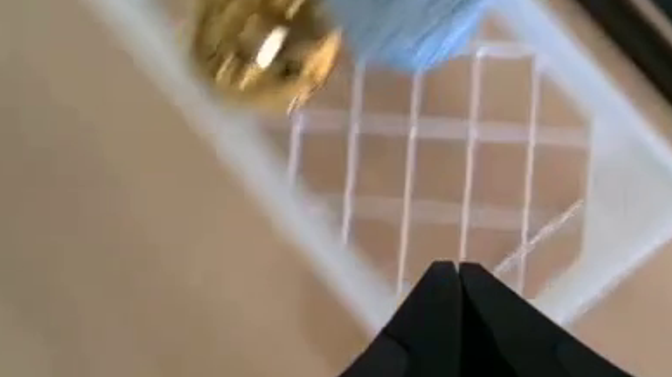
- From the camera, how far is the white rack at (551, 180)? I need it in millimetres. Roughly is fine. Use a full sentence.
- The white rack at (551, 180) appears at a camera distance of 225 millimetres.
- Say the depth of the spot at (496, 6). I need it in millimetres. Roughly is fine. Use a full sentence.
- The camera is separated from the spot at (496, 6) by 230 millimetres.
- Say which is nearer to the lens: the spot at (664, 227) or the spot at (326, 355). Use a full sentence.
- Out of the spot at (664, 227) and the spot at (326, 355), closest to the camera is the spot at (664, 227).
- Is the spot at (2, 365) less than 900 millimetres out from the lens? True or false?
- true
- In this picture, how far from the camera is the spot at (660, 310)? I need it in millimetres. Roughly is fine. Use a full sentence.
- Along the camera's viewing axis, the spot at (660, 310) is 349 millimetres out.
